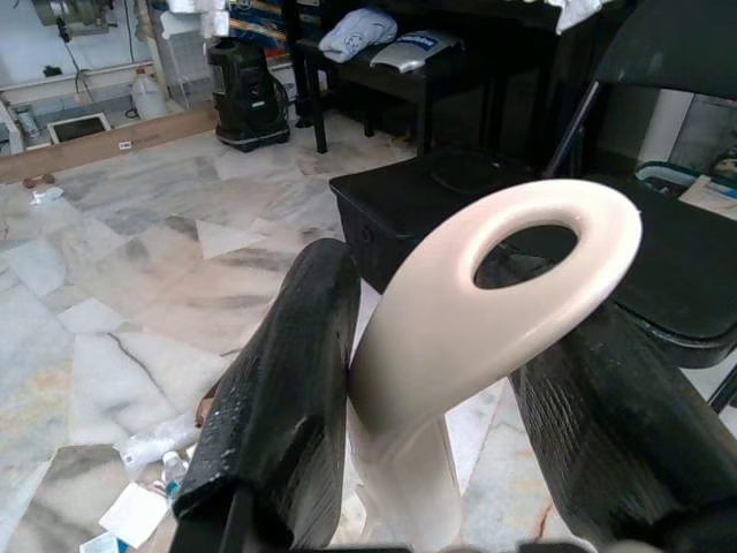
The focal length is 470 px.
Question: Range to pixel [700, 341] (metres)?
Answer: 0.549 m

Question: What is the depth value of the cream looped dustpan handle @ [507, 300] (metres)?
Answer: 0.063 m

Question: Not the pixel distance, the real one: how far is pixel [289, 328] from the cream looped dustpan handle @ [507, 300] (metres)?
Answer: 0.030 m

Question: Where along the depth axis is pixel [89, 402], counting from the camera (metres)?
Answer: 1.017 m

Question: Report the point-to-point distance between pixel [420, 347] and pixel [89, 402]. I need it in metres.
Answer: 1.165 m

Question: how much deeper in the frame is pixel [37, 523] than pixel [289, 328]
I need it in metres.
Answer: 0.766 m

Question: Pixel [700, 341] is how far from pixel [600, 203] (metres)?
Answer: 0.608 m

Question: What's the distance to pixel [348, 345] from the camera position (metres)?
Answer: 0.068 m

